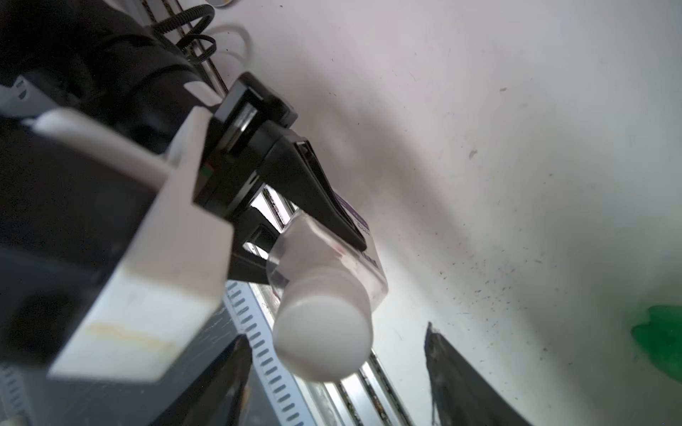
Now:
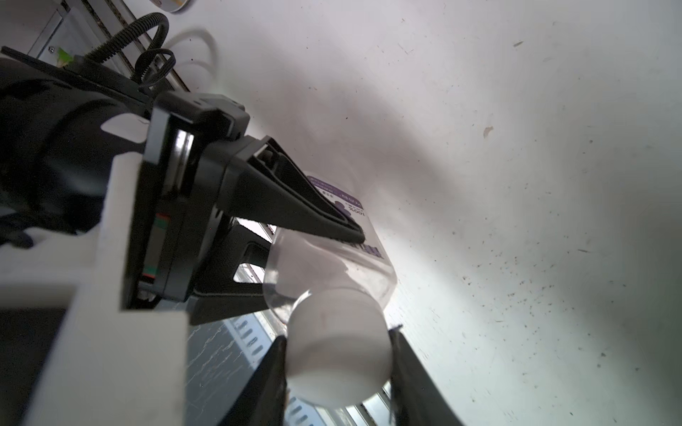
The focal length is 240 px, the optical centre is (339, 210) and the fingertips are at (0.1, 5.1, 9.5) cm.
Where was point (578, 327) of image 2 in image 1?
[528, 324]
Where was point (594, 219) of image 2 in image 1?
[547, 237]
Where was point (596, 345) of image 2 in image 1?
[540, 341]
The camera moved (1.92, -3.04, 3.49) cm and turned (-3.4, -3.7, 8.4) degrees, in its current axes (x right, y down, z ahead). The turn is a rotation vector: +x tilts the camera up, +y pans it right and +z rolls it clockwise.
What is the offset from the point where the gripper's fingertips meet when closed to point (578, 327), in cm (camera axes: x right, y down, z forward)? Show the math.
In image 1: (528, 324)
Lens distortion: small
Corrected for the turn = (528, 324) rotated by (3.4, 3.7, -8.4) degrees = (564, 282)
Disparity in y = 282 − 327 = -45 px
Pixels from centre = 282 − 210 = 72 px
Depth = (focal length × move down − pixels from centre × move ahead) ÷ disparity = (240 × (-3.04) − 72 × 3.49) ÷ (-45) = (-729.6 − 251.28) ÷ (-45) = -980.88 ÷ (-45) = 21.8 cm
Right of the camera ≈ 21.9 cm
Down from the camera ≈ 10.0 cm
Offset = (right, down, depth) − fingertips = (21.9, 10.0, 21.8) − (0.1, 5.1, 9.5) = (21.8, 4.9, 12.3) cm
Between the fingers? no
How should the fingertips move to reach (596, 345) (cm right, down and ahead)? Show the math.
In image 1: (540, 341)
Lens distortion: small
Corrected for the turn = (540, 341) rotated by (3.4, 3.7, -8.4) degrees = (579, 298)
Disparity in y = 298 − 345 = -47 px
Pixels from centre = 298 − 210 = 88 px
Depth = (focal length × move down − pixels from centre × move ahead) ÷ disparity = (240 × (-3.04) − 88 × 3.49) ÷ (-47) = (-729.6 − 307.12) ÷ (-47) = -1036.72 ÷ (-47) = 22.1 cm
Right of the camera ≈ 23.8 cm
Down from the camera ≈ 11.8 cm
Offset = (right, down, depth) − fingertips = (23.8, 11.8, 22.1) − (0.1, 5.1, 9.5) = (23.7, 6.7, 12.6) cm
Between the fingers? no
